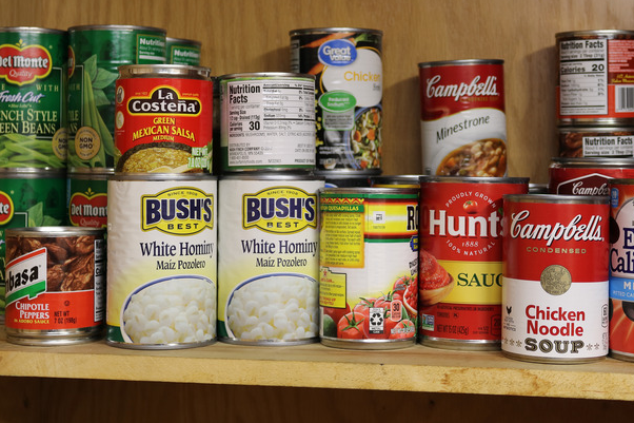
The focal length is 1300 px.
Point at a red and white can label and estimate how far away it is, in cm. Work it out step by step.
Pixel: (556, 280)
Endpoints: (556, 202), (556, 360)
Span in pixels = 360 - 202 = 158 px
Real span ≈ 10.2 cm
Depth = focal length * real span / span in pixels = 1300 * 10.2 / 158 = 83.9 cm
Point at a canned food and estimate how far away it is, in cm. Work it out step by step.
Pixel: (161, 261)
Endpoints: (161, 347), (163, 174)
Span in pixels = sqrt((163 - 161)^2 + (347 - 174)^2) = 173 px
Real span ≈ 11.7 cm
Depth = focal length * real span / span in pixels = 1300 * 11.7 / 173 = 87.9 cm
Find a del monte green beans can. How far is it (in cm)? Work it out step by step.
Pixel: (100, 87)
Endpoints: (76, 170), (120, 25)
Span in pixels = sqrt((120 - 76)^2 + (170 - 25)^2) = 152 px
Real span ≈ 11.0 cm
Depth = focal length * real span / span in pixels = 1300 * 11.0 / 152 = 94.1 cm
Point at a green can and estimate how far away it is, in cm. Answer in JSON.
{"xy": [3, 215], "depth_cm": 96.8}
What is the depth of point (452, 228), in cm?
88.3
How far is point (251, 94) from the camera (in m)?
0.891
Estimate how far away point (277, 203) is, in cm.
88.9
